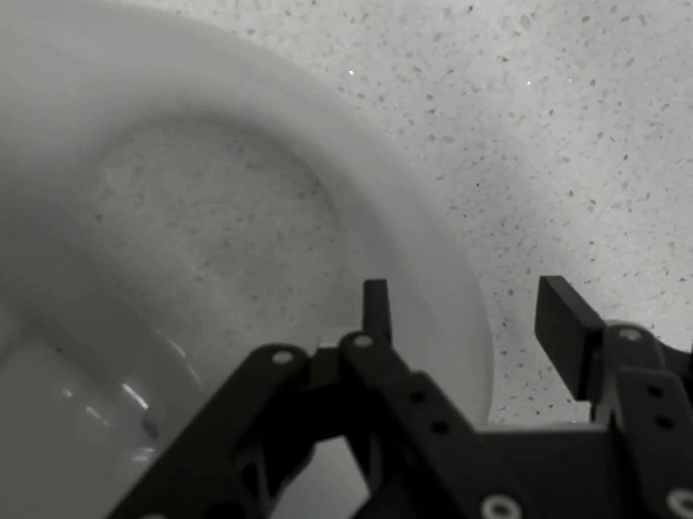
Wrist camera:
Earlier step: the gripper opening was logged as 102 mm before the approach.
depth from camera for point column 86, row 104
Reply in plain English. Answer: Maybe 20.1 centimetres.
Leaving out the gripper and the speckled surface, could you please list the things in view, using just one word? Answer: Bowl
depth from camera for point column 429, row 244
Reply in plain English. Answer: 22.0 centimetres or so.
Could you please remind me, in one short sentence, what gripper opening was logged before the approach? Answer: The logged gripper opening was 102 mm.
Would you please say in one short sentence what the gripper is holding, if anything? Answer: The gripper has not closed on anything, though the rim of a white object lies between its fingers.
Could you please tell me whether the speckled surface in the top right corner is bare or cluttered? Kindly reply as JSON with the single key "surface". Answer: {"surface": "bare"}
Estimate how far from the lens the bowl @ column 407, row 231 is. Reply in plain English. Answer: The camera is 21.8 centimetres from the bowl @ column 407, row 231.
